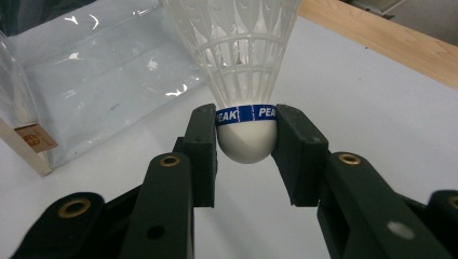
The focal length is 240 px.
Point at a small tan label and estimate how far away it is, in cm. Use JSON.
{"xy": [32, 133], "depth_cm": 20.0}
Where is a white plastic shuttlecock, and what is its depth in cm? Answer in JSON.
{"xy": [234, 30], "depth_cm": 9.4}
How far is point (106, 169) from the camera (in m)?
0.229
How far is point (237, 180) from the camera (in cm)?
20.9
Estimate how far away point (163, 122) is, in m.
0.254
